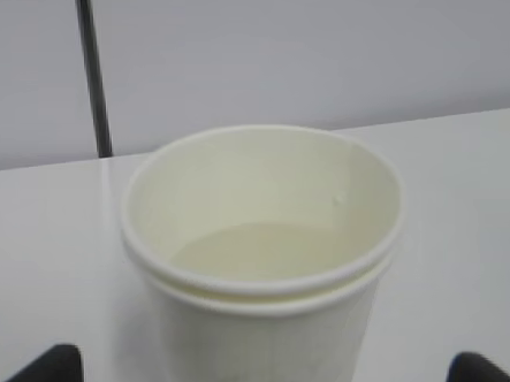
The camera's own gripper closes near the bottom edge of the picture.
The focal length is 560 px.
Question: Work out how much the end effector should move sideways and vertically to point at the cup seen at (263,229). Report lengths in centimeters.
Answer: 0.1 cm to the left, 0.5 cm up.

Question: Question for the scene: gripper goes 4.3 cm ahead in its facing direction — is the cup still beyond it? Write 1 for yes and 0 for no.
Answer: 1

